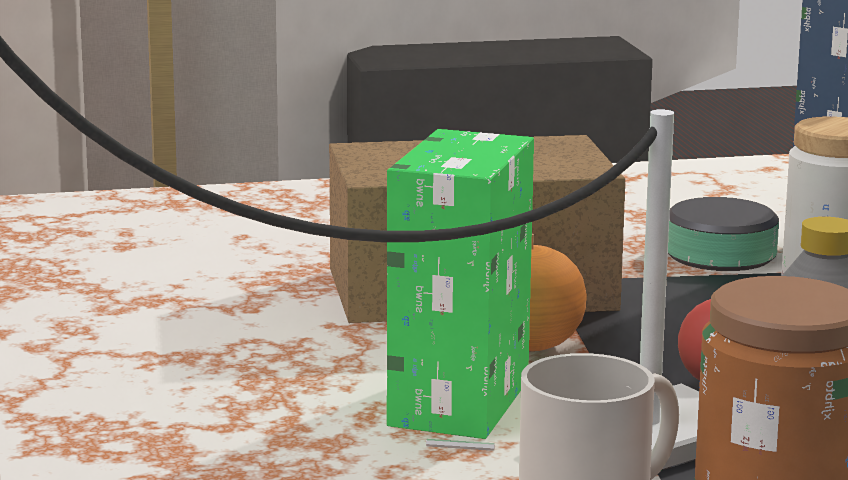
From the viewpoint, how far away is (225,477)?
1144mm

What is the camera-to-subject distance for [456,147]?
1211 mm

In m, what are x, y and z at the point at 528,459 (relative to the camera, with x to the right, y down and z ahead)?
(0.054, 0.114, 1.045)

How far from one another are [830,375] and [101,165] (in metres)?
3.091

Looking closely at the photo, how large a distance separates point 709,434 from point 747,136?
4592 millimetres

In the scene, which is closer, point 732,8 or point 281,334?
point 281,334

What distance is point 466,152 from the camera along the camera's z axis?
1201 millimetres

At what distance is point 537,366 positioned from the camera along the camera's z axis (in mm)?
1067

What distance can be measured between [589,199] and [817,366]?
411mm

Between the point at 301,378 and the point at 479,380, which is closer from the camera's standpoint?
the point at 479,380

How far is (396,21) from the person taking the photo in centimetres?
474.6

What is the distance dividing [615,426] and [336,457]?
0.213m

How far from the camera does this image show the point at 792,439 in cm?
100.1

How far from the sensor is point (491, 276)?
1.171 m

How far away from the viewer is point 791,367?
3.246 ft

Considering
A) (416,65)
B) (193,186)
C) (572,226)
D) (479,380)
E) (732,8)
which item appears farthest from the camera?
(732,8)

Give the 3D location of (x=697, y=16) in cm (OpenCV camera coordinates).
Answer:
(82.3, -67.3, 605.1)
